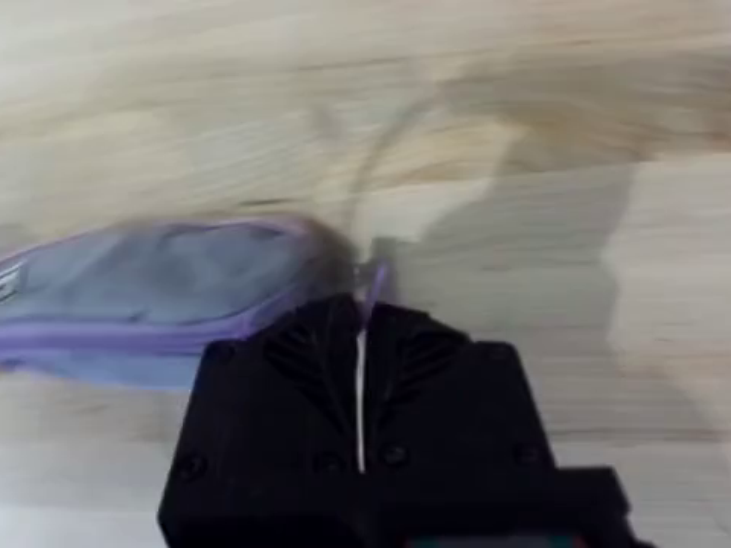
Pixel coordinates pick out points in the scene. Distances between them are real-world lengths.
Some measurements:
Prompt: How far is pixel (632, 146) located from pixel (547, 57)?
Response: 0.057 metres

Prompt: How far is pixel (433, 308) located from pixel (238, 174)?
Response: 0.126 metres

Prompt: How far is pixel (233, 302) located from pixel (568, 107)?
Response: 0.177 metres

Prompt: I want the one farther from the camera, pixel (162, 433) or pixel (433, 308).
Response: Pixel (162, 433)

